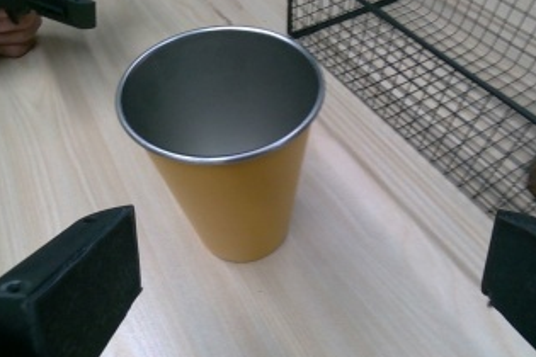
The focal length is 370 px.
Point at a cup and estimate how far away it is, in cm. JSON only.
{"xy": [220, 94], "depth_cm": 20.1}
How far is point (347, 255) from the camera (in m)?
0.230
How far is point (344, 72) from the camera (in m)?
0.330
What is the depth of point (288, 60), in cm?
17.4
